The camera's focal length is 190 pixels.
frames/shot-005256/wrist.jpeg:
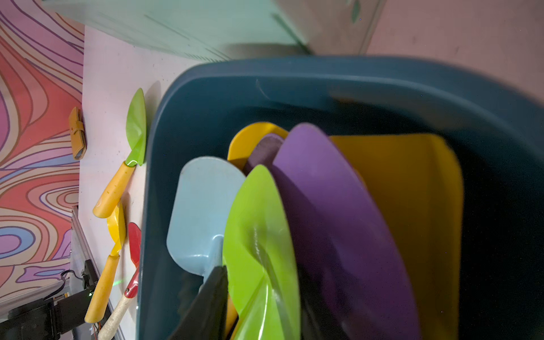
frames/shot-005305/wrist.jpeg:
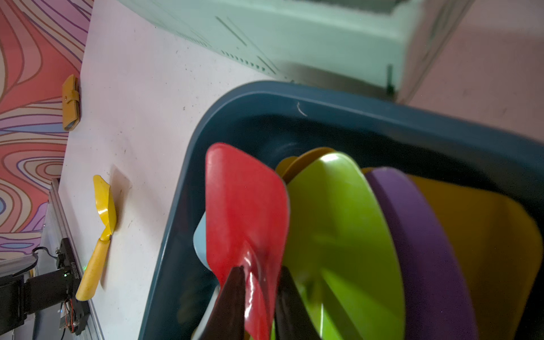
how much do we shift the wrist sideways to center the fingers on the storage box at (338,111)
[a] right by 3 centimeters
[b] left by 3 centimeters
[a]
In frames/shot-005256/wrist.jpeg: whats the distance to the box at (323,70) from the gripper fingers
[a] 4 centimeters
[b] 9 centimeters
[b]
